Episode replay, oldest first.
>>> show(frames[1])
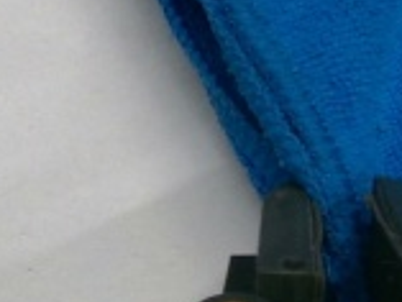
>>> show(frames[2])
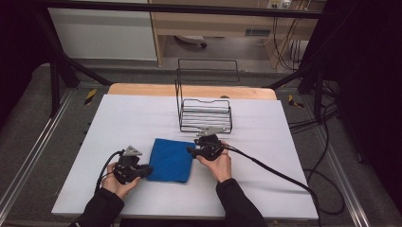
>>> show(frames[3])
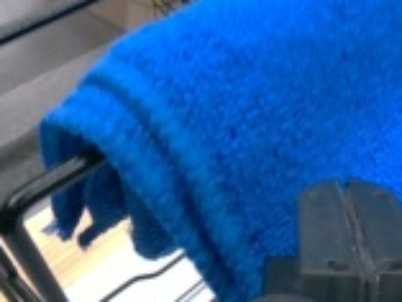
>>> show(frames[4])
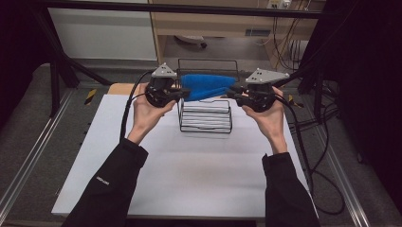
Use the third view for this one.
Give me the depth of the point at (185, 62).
Approx. 12.0 centimeters.
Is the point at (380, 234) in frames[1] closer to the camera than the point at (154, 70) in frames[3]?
Yes.
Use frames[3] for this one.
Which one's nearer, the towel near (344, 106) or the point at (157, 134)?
The point at (157, 134).
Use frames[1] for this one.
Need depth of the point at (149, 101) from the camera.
Approx. 13.3 centimeters.
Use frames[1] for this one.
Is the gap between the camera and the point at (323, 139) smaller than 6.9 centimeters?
No.
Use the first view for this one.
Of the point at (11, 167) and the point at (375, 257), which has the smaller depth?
The point at (375, 257).
